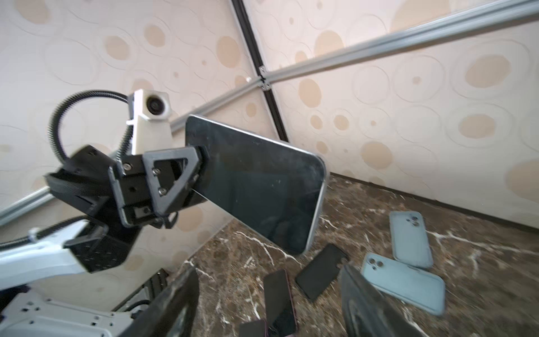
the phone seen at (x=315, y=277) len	15 cm
